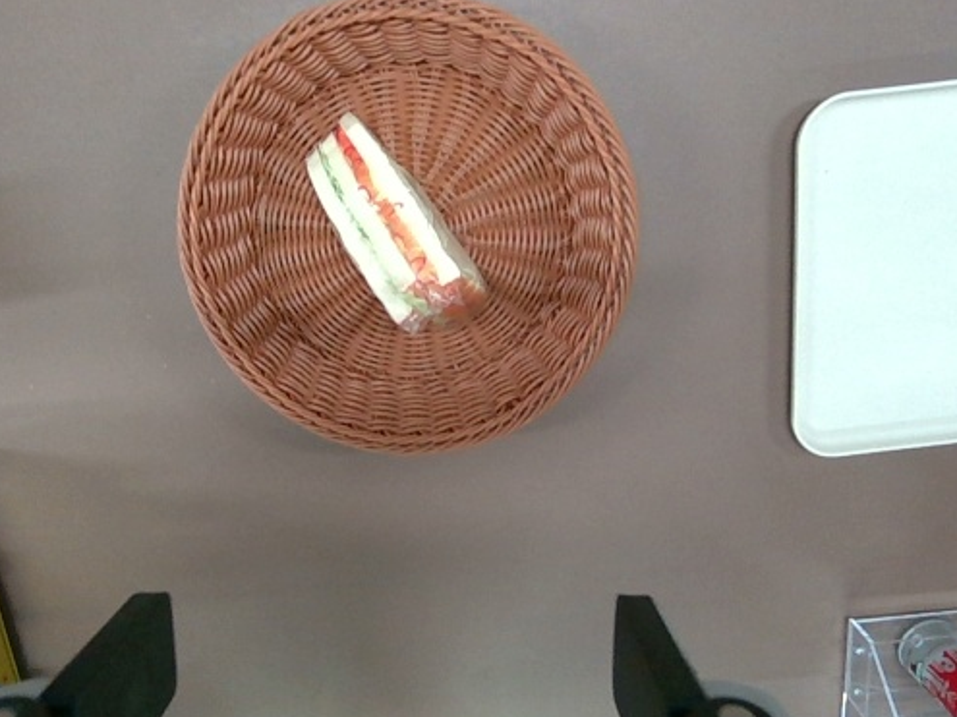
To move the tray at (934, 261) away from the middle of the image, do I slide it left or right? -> right
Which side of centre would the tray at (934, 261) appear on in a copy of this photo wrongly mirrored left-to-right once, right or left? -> left
